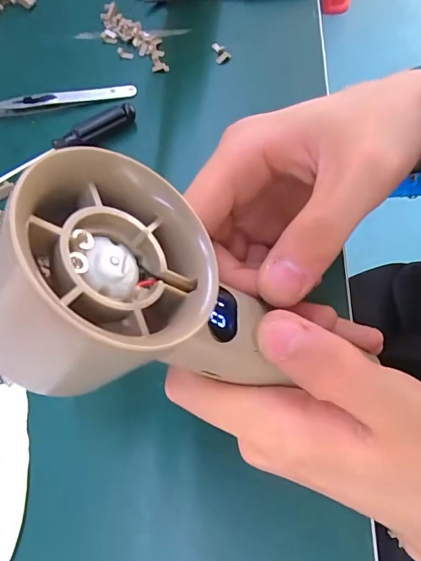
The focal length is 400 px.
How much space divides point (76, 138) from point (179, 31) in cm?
13.5

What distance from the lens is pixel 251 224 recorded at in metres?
0.188

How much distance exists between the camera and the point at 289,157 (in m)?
0.160

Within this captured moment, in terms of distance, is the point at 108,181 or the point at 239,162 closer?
the point at 108,181

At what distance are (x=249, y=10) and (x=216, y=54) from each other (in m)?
0.057

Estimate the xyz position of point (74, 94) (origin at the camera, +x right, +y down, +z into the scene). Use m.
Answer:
(-0.098, -0.131, 0.299)

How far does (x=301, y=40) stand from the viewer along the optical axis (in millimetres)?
342

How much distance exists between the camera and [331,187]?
0.150 m

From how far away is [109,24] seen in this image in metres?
0.336

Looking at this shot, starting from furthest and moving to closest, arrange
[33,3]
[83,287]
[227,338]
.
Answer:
[33,3]
[227,338]
[83,287]

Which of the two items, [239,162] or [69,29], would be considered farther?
[69,29]

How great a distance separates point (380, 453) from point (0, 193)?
0.259 metres

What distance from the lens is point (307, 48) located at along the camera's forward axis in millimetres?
344

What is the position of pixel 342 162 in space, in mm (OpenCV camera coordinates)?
(47, -41, 150)

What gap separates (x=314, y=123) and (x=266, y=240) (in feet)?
0.190

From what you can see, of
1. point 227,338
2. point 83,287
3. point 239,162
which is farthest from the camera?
point 239,162

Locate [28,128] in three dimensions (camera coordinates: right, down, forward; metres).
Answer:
(-0.128, -0.104, 0.290)

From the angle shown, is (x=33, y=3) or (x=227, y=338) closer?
(x=227, y=338)

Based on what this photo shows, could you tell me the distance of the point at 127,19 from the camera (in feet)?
1.102

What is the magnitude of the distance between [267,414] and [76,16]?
1.159 ft

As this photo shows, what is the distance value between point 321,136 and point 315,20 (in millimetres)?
240

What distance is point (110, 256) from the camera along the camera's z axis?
0.113m

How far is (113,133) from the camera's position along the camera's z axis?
0.284 m
